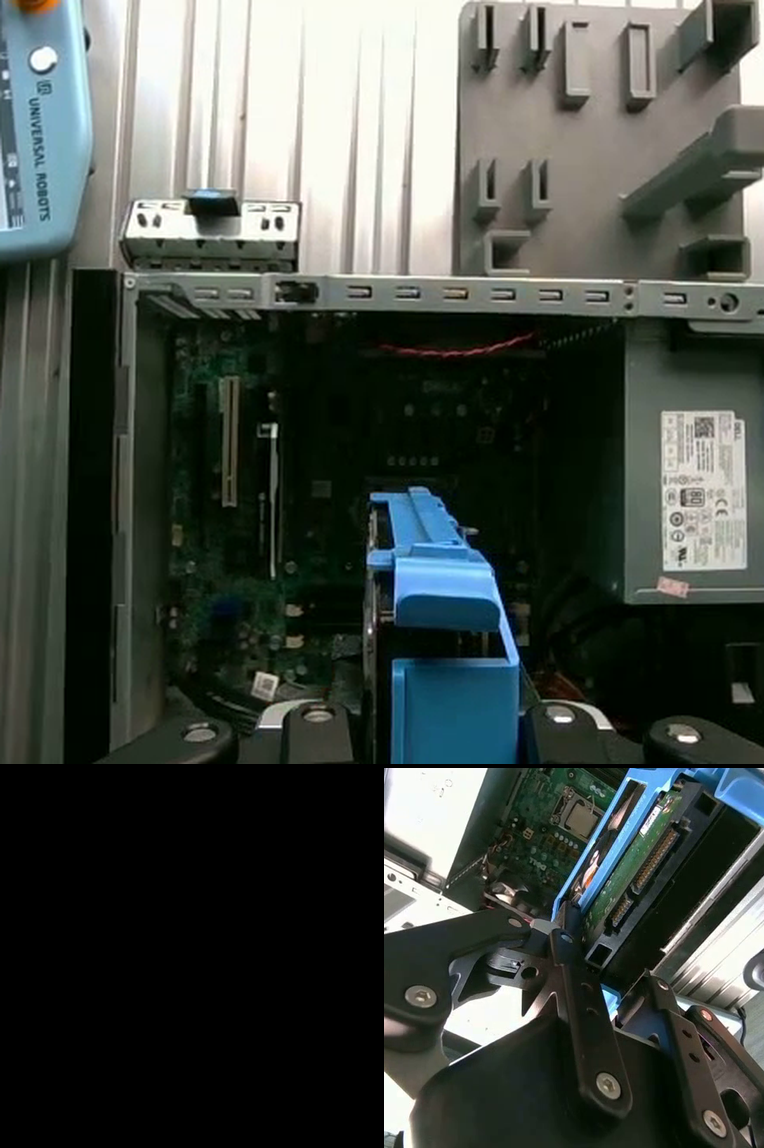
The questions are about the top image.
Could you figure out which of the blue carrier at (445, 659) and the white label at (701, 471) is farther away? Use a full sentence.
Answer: Of the blue carrier at (445, 659) and the white label at (701, 471), the one sitting further away is the white label.
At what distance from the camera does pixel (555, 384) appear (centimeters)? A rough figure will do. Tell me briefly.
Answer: The camera is separated from pixel (555, 384) by 45 cm.
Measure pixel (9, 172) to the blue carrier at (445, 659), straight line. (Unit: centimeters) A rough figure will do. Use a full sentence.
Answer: Between pixel (9, 172) and the blue carrier at (445, 659), the distance is 45 cm.
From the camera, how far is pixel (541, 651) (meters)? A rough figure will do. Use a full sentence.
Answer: From where the picture was taken, pixel (541, 651) is about 0.45 m away.
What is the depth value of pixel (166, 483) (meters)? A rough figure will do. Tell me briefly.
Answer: From the lens, pixel (166, 483) is about 0.45 m away.
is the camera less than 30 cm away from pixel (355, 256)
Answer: No.
